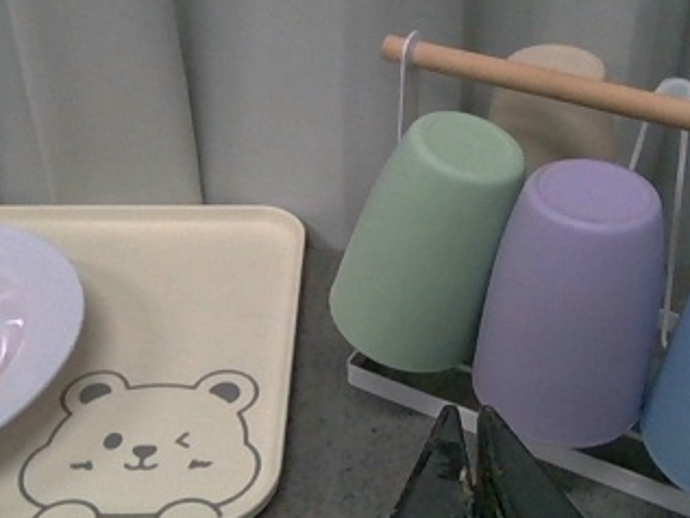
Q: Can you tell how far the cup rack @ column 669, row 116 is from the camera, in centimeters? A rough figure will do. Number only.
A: 38
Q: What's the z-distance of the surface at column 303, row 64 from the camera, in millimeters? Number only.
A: 520
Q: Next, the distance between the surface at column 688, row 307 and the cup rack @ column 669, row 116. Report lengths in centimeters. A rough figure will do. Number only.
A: 10
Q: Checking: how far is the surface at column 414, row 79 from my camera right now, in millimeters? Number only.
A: 439
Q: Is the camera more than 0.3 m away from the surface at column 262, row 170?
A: Yep.
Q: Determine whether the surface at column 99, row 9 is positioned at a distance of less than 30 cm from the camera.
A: Nope.
